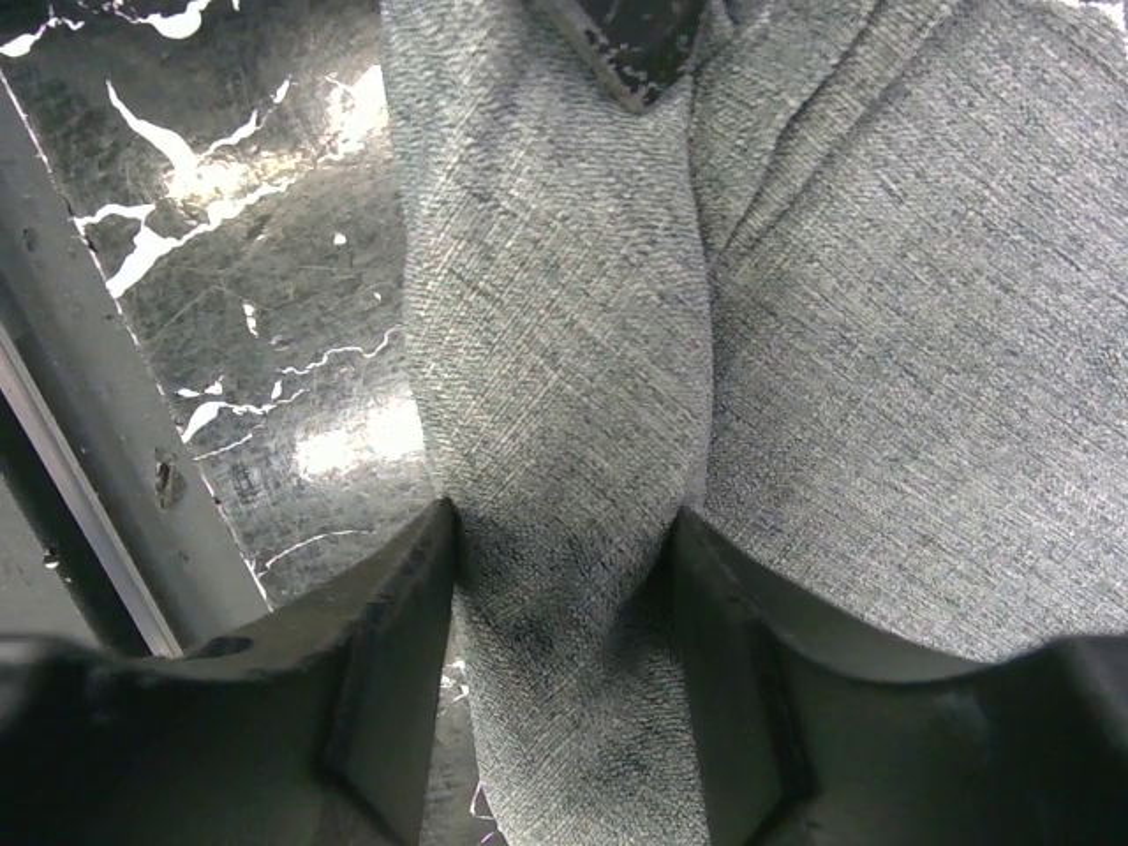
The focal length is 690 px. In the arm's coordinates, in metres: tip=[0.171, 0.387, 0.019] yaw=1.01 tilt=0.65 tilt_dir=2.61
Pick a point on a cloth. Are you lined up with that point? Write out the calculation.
Cloth: pixel (808, 300)
Going straight down, the gripper lands at: (562, 520)
Error right in the image ≈ 0.053 m
Error up in the image ≈ 0.046 m
Image right, in the arm's axes = (cos(yaw), sin(yaw)) = (cos(1.01), sin(1.01)) = (0.532, 0.847)
Image up, in the arm's axes = (-sin(yaw), cos(yaw)) = (-0.847, 0.532)
Move = error right × image right + error up × image up = 0.053 × (0.532, 0.847) + 0.046 × (-0.847, 0.532) = (-0.011, 0.069) m
Target = tip + move = (0.171, 0.387) + (-0.011, 0.069) = (0.160, 0.456) m
Distance to move = √((-0.011)² + 0.069²) = 0.070 m
Lined up (within 0.02 m)? 0.070 ≥ 0.02, so no
